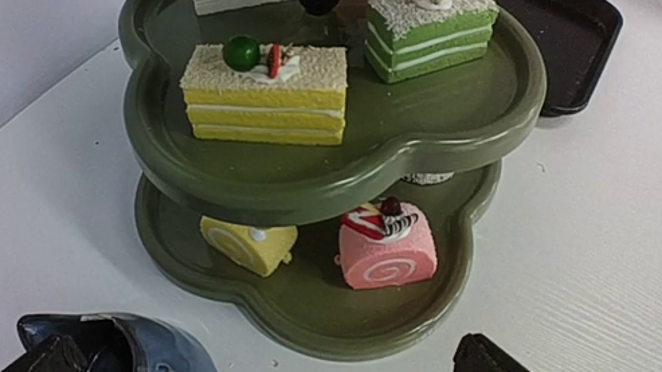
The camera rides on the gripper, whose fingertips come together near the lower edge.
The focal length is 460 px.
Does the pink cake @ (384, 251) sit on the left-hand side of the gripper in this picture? No.
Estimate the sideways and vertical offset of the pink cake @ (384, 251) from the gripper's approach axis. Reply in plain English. The in-plane displacement from the gripper axis to the pink cake @ (384, 251) amounts to 0.066m right and 0.080m down.
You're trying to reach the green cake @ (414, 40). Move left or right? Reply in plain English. The green cake @ (414, 40) lies to the gripper's right.
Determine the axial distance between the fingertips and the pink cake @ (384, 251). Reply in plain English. Along the tool axis, the pink cake @ (384, 251) sits beyond the tool tip by 0.134m.
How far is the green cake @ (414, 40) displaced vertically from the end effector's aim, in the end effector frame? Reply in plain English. In the end effector frame, the vertical misalignment between the approach axis and the green cake @ (414, 40) is 0.040m up.
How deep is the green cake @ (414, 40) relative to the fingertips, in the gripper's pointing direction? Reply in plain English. In the gripper's forward direction, the gap from the tips to the green cake @ (414, 40) measures 0.136m.
